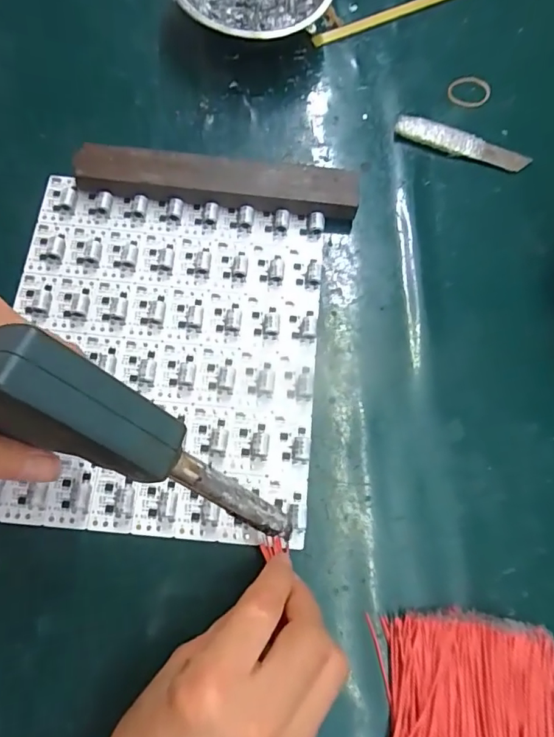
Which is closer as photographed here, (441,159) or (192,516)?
(192,516)

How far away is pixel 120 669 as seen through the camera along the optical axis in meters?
0.26

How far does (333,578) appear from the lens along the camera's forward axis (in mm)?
285

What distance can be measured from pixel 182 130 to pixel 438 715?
16.40 inches

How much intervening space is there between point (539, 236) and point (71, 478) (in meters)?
0.36

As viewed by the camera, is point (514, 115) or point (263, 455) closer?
point (263, 455)

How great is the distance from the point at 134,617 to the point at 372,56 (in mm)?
448

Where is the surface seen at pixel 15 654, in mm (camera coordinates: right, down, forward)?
(-141, 154, 263)

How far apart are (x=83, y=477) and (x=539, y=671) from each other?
10.82 inches

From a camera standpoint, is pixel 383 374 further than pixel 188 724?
Yes

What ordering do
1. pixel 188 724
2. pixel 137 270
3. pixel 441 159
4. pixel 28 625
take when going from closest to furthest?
pixel 188 724
pixel 28 625
pixel 137 270
pixel 441 159

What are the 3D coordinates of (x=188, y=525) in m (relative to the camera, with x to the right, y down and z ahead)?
(-0.052, 0.092, 0.287)

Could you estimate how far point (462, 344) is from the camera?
0.33m

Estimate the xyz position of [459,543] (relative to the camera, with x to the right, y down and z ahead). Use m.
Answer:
(0.110, 0.105, 0.296)

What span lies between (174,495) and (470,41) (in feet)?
1.42

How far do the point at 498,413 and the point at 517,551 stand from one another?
0.08m

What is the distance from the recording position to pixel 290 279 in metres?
0.33

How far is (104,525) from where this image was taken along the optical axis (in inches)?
11.20

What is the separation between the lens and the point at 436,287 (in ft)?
1.11

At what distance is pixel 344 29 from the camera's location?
39.3cm

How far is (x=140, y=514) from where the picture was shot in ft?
0.94

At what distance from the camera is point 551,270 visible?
34.6cm

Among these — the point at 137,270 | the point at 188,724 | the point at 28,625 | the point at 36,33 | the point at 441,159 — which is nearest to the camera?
the point at 188,724
